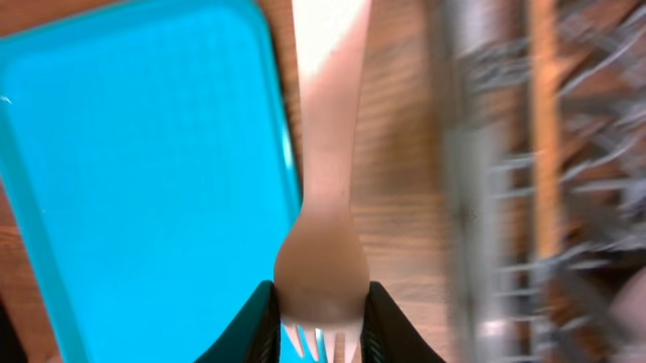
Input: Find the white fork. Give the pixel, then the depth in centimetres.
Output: (325, 151), 8.2 centimetres
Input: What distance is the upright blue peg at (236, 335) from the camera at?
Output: This image doesn't seem to have an upright blue peg in it.
